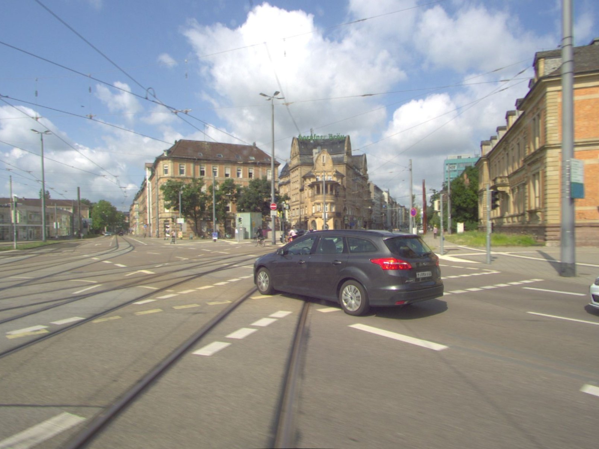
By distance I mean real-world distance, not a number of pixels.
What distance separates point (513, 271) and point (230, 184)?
59.3m

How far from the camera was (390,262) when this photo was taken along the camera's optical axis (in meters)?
5.98

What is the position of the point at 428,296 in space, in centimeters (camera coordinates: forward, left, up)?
(632, -221, -118)

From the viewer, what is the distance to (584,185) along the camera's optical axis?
24.4 metres

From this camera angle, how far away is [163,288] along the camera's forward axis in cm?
942

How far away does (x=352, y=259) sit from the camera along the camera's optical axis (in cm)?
628

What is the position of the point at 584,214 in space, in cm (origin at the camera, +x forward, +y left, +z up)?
(2432, -1851, 59)

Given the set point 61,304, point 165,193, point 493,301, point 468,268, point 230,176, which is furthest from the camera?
point 230,176

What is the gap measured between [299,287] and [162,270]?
8.30m

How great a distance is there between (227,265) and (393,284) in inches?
406

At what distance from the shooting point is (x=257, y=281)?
8368 millimetres

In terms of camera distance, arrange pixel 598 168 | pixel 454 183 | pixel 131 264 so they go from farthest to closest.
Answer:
pixel 454 183 > pixel 598 168 > pixel 131 264

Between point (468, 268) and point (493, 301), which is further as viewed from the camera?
point (468, 268)

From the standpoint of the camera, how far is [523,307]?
7434 mm

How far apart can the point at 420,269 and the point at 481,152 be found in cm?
5579

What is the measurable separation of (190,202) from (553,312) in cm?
6190

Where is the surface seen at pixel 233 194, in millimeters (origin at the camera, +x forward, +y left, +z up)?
(74603, 13598, 5776)

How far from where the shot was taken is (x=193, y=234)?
73999 mm

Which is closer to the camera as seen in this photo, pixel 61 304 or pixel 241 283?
pixel 61 304

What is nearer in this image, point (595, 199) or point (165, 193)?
point (595, 199)

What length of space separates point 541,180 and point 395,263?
24466 millimetres

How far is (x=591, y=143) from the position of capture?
24158mm

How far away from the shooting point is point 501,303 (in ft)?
25.8
